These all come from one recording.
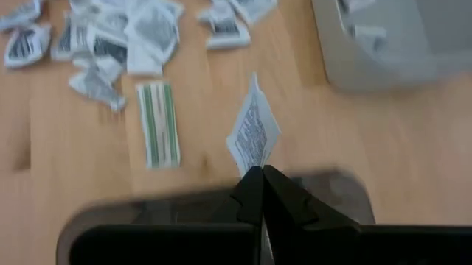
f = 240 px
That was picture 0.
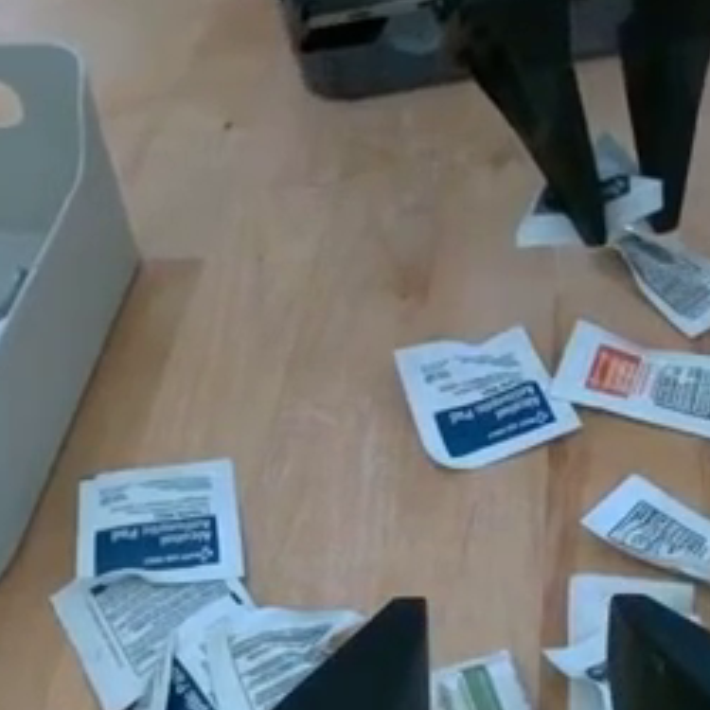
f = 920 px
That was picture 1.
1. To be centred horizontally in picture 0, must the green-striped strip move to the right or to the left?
Right
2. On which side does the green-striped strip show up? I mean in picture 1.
Right
